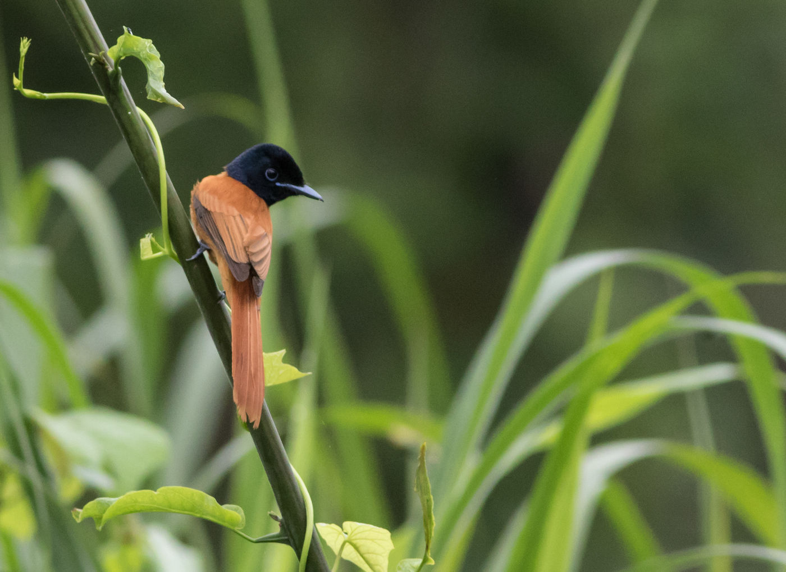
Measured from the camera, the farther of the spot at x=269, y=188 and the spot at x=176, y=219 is the spot at x=269, y=188.
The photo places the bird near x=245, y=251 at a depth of 64 cm.
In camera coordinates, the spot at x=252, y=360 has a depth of 57 cm.
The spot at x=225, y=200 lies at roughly 67 cm from the camera.
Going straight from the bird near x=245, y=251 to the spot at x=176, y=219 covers 7 cm.
